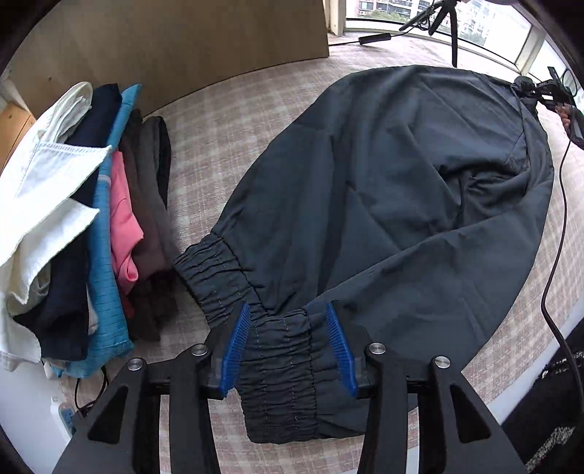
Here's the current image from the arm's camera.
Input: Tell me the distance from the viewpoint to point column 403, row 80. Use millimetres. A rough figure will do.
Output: 208
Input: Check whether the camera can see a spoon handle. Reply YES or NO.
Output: NO
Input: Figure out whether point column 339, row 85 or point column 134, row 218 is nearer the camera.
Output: point column 134, row 218
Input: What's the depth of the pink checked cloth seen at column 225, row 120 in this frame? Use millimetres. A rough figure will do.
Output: 235
